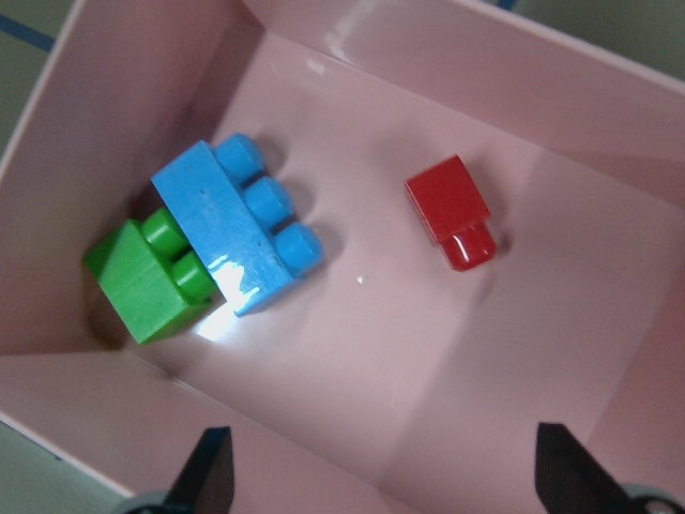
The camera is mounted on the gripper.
Could you tell me how long the blue block at column 229, row 209 is in the real world? Tell me briefly.
Somewhere around 9.5 centimeters.
How wide must the gripper open to fit around the blue block at column 229, row 209? Tell me briefly.
It measures about 6.0 centimeters.
With the gripper opened to 3 centimeters, will the green block at column 153, row 278 fit between the fingers?
no
